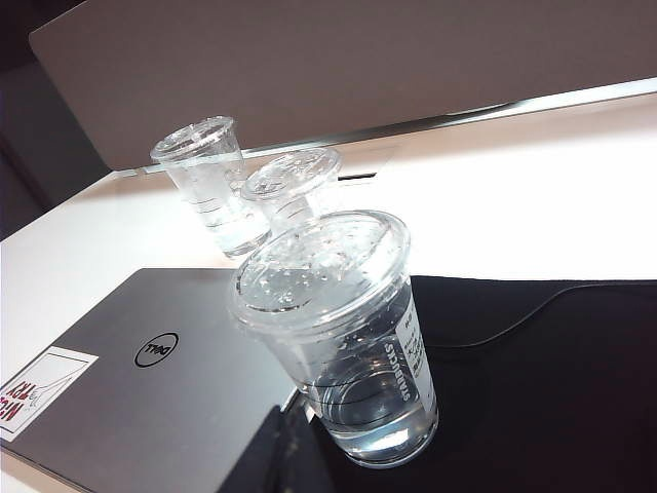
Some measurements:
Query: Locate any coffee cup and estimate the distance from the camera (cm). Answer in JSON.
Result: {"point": [339, 329], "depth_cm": 19.6}
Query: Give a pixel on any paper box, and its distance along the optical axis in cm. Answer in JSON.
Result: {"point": null, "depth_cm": null}
